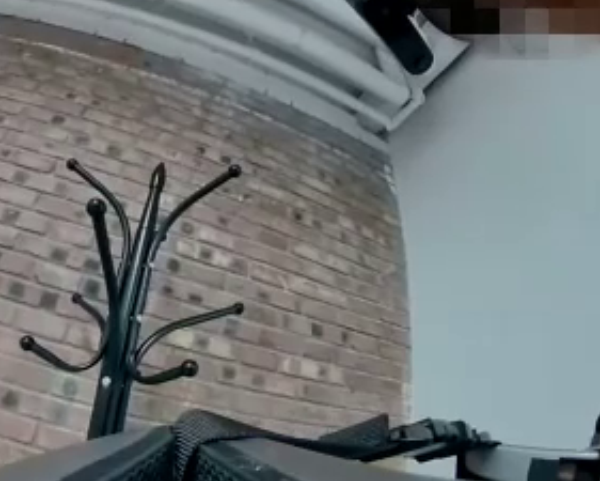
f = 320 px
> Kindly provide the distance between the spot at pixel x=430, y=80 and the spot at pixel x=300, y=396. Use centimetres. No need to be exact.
about 141 centimetres
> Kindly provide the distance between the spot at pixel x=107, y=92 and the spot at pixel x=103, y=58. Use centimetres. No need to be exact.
about 20 centimetres
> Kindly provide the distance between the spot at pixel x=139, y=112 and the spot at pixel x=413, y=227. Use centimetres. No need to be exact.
about 112 centimetres
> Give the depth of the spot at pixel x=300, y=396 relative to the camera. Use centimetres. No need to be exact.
about 82 centimetres
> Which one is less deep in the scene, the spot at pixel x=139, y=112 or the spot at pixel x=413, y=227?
the spot at pixel x=139, y=112
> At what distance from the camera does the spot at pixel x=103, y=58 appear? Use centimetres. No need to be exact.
about 94 centimetres
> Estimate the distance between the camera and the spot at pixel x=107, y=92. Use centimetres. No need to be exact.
about 88 centimetres
